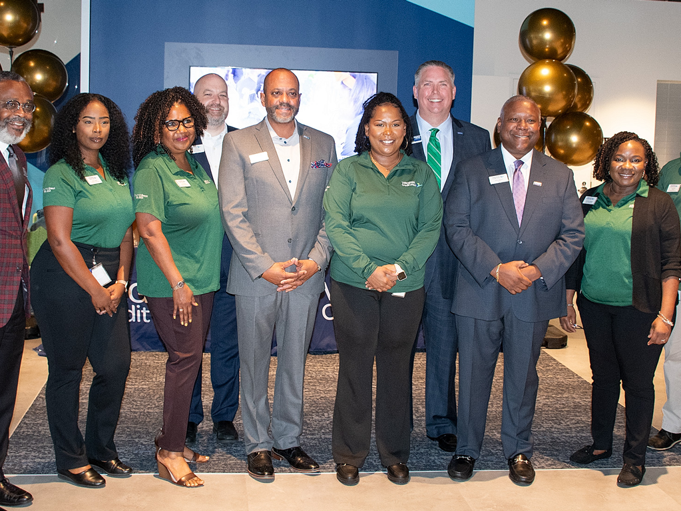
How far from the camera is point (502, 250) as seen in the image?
10.1 ft

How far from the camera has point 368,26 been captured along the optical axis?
17.4 ft

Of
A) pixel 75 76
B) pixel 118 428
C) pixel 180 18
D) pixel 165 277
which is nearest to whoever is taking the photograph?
pixel 165 277

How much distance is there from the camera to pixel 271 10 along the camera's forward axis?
17.2 ft

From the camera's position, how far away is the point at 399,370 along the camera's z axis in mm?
3019

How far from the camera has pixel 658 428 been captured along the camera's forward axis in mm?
3876

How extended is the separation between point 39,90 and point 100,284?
3.25 metres

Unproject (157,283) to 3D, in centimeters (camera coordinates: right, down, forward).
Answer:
(-83, 13, 292)

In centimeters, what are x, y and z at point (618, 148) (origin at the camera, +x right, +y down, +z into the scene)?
(137, -53, 319)

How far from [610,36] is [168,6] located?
633 cm

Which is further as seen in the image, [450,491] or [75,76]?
[75,76]

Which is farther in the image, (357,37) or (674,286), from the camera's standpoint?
(357,37)

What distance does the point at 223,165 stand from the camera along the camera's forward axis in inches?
120

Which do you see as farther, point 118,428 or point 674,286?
point 118,428

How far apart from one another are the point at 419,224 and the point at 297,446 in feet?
4.12

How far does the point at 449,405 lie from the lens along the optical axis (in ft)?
11.8

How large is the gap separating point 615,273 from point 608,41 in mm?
6860

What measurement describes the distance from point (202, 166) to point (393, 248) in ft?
3.79

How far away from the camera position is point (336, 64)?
532 cm

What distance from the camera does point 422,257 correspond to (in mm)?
2960

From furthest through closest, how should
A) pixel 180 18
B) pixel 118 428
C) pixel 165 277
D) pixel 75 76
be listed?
pixel 75 76, pixel 180 18, pixel 118 428, pixel 165 277

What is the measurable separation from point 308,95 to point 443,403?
9.48ft

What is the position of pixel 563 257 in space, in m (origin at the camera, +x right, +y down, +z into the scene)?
(1.05, 0.01, 3.04)
